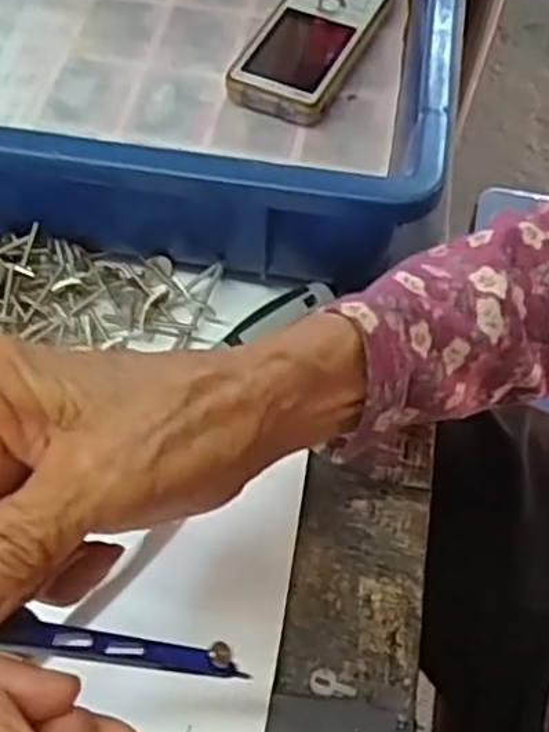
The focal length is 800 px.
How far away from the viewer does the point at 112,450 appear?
18.6 cm

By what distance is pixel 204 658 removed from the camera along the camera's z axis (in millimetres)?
225

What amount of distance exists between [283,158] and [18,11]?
20.2 cm

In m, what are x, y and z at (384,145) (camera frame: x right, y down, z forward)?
(0.058, -0.116, 0.447)

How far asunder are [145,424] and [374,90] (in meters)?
0.336

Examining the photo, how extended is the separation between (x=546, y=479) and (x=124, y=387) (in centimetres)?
29.1

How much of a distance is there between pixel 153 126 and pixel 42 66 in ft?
0.276

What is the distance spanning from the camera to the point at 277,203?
1.102ft

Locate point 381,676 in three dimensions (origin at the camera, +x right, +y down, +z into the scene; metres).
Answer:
(0.040, 0.117, 0.294)

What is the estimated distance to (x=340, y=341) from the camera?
244 mm

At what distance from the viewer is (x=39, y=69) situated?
47.7cm

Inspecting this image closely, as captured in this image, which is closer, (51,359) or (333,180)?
(51,359)

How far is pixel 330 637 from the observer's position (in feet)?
0.994

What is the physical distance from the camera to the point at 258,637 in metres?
0.288

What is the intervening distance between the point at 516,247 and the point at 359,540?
128 mm

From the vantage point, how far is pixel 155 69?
1.581 ft

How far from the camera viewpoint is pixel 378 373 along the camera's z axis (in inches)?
9.90

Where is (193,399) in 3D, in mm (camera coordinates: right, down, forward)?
(-20, 9, 202)

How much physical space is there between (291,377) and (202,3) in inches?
14.69
